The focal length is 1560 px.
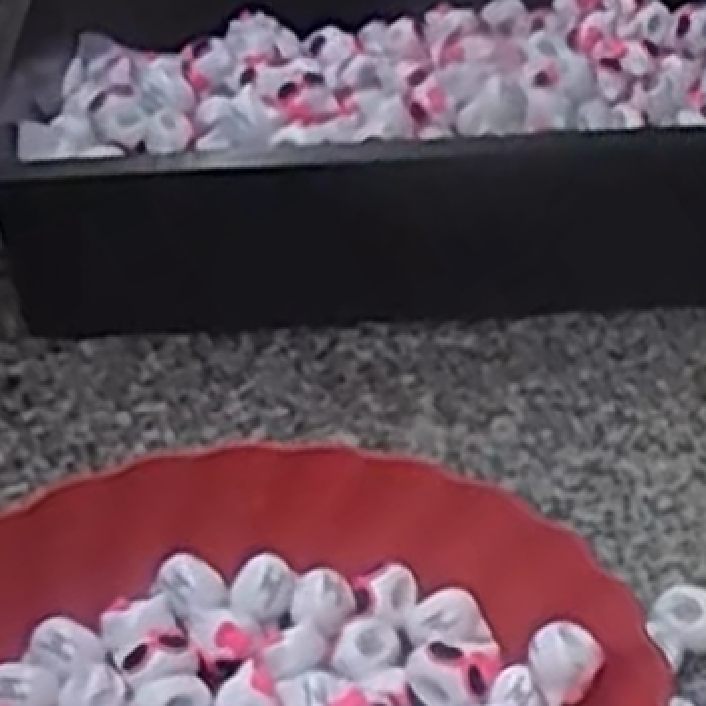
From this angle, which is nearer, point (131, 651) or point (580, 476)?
point (131, 651)

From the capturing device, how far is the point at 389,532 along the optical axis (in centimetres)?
52.6

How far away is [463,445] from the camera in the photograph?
2.032ft

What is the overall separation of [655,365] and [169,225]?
8.27 inches

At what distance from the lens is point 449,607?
503 mm

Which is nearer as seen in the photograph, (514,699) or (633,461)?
(514,699)

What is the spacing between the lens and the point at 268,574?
0.523 meters

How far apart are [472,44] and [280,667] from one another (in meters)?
0.362

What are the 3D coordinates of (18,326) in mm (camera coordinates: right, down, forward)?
(-148, -11, 693)

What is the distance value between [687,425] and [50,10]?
404 mm

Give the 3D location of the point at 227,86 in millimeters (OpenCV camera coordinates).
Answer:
(-57, -120, 721)

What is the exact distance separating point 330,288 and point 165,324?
0.074 m

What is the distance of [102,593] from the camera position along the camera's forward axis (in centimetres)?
50.9

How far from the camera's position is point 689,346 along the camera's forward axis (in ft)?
2.186

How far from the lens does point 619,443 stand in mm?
617

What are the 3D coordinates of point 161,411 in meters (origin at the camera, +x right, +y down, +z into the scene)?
(-0.079, 0.024, 0.644)

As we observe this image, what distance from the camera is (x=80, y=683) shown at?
0.487m

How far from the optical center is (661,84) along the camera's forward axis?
2.395ft

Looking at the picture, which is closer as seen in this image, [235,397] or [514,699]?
[514,699]

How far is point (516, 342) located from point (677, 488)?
116mm

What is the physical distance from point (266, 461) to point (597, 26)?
1.071ft
